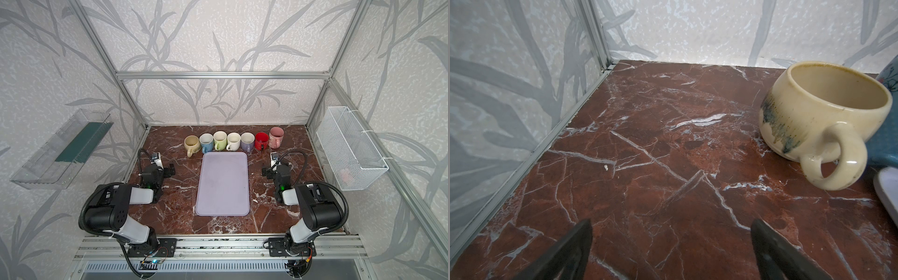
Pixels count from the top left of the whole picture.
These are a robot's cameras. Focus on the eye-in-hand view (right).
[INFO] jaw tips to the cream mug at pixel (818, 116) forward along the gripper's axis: 72 millimeters
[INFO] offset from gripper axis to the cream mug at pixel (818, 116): Right 132 millimeters, up 42 millimeters
